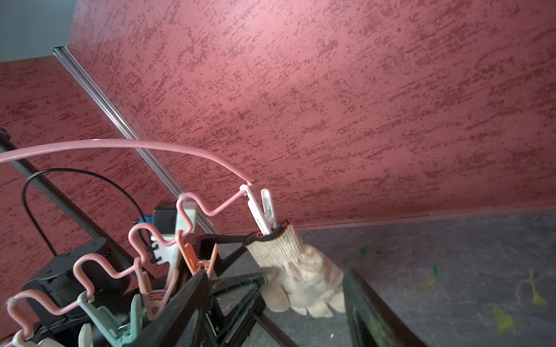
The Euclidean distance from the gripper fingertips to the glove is six inches.
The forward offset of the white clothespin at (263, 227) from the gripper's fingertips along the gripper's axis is five inches.
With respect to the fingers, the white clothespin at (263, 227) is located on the left.
